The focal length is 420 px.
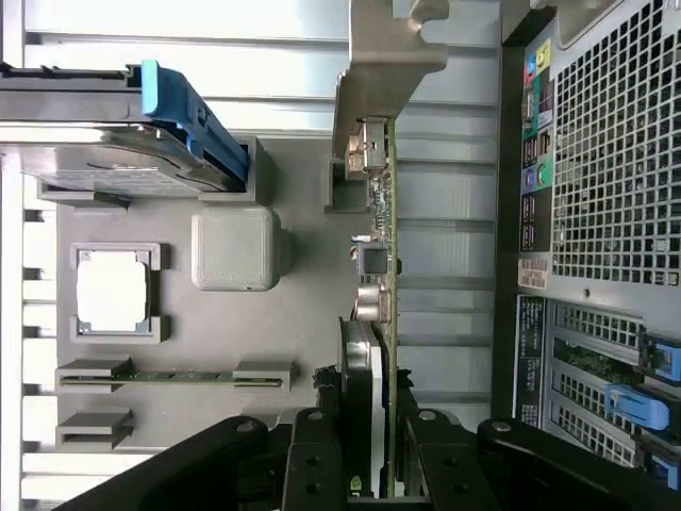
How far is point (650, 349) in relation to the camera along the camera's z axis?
15.6 cm

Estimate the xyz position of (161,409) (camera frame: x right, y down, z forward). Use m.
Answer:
(-0.121, 0.101, 0.282)

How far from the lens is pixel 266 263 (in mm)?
141

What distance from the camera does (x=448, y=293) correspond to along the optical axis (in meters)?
0.289

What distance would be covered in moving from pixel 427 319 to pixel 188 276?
165 millimetres

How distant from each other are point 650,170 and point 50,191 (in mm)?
298

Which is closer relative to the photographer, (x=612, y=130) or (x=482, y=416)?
(x=612, y=130)

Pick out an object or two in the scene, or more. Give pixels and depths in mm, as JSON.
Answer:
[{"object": "tray", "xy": [309, 309], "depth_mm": 284}]

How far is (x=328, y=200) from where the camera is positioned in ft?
0.796

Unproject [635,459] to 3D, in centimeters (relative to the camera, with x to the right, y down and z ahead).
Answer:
(11.7, 7.9, 16.4)

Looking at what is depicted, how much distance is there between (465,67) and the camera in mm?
284

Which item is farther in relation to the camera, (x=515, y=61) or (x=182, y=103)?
(x=515, y=61)

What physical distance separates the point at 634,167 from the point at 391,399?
13.9cm

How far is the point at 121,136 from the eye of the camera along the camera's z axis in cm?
13.6

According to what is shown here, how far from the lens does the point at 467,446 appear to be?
0.091 m

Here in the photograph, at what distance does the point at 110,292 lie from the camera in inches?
10.39

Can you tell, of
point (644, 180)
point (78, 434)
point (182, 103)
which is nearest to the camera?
point (182, 103)

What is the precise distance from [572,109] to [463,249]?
0.355 feet
